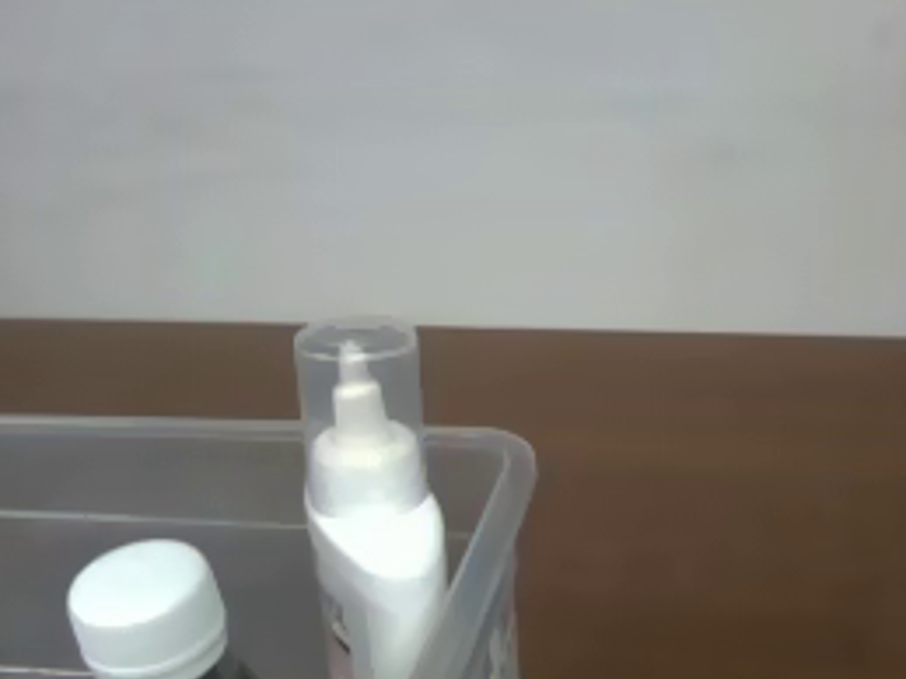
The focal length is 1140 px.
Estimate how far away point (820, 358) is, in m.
0.587
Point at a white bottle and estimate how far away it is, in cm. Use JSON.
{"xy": [372, 512], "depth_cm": 27.7}
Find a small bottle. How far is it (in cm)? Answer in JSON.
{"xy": [148, 617], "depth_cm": 23.4}
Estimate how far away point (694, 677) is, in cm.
37.7
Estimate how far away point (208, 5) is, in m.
0.598
